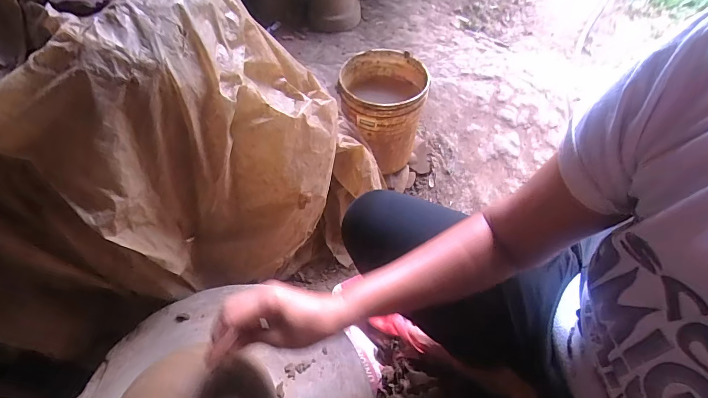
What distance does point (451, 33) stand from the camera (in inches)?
45.73

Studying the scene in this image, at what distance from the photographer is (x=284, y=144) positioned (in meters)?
0.474

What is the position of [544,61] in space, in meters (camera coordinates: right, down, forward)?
(0.604, -0.437, 1.115)

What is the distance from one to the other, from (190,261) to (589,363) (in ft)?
1.636

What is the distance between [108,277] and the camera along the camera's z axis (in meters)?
0.440

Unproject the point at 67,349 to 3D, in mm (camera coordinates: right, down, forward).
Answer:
(-373, 196, 459)

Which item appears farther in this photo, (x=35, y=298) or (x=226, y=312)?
(x=35, y=298)

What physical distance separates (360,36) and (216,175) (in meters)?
0.861

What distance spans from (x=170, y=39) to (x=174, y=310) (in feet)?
1.141

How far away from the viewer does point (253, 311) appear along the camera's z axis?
0.307 metres

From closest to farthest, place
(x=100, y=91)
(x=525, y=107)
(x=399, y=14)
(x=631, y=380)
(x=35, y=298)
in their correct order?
(x=631, y=380) < (x=100, y=91) < (x=35, y=298) < (x=525, y=107) < (x=399, y=14)

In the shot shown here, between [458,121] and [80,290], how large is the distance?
33.90 inches

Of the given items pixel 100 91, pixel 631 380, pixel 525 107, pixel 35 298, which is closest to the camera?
pixel 631 380

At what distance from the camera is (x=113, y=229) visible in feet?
1.174

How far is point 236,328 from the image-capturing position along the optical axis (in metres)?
0.302

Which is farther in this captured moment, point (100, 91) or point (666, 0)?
point (666, 0)

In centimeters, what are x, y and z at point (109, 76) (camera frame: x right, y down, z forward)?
(-21.2, -10.7, 30.6)

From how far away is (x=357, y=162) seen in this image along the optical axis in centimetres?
63.2

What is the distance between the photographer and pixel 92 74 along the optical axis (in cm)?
29.8

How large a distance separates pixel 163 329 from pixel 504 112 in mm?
882

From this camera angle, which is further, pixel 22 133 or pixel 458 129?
pixel 458 129

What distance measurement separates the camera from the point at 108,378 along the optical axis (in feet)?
1.445

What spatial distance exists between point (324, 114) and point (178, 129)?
0.205 metres
